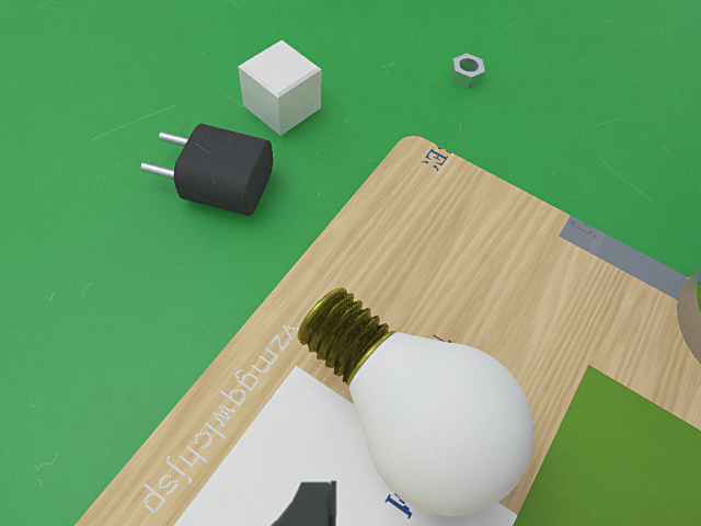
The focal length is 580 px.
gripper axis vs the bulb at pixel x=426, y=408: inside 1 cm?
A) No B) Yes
A
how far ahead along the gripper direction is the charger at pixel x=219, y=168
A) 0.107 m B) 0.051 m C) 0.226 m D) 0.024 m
A
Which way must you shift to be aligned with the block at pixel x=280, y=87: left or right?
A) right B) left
B
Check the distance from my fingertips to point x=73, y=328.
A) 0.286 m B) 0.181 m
B
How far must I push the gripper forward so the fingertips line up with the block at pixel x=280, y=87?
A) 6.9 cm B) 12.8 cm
B
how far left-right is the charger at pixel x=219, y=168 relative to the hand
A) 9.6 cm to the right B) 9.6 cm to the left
B
